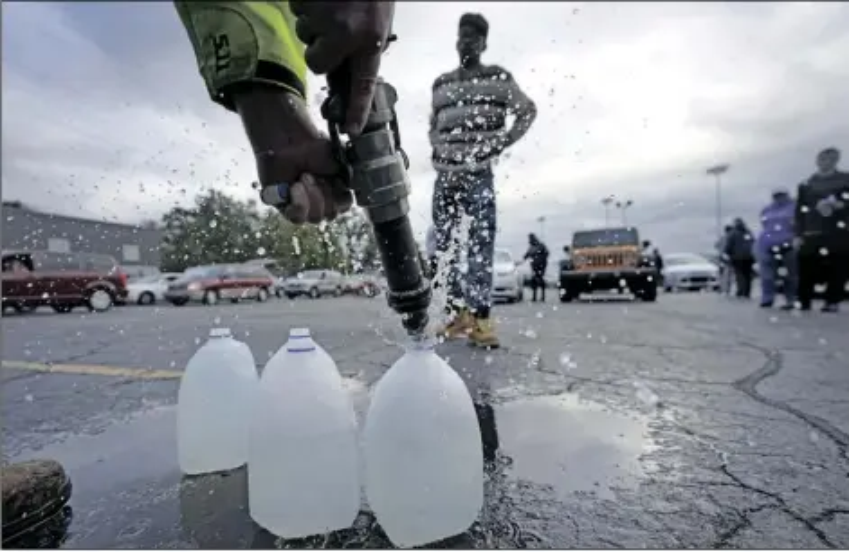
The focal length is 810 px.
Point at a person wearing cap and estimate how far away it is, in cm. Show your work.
Location: (469, 172)
Endpoints: (469, 338), (476, 13)
Size in the image = √((476 - 469)² + (338 - 13)²) = 325 px
Real size ≈ 172.0 cm
Depth = focal length · real size / size in the image = 810 · 172.0 / 325 = 428.7 cm
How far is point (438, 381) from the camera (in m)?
2.030
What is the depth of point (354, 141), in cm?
187.3
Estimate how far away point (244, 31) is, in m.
1.781
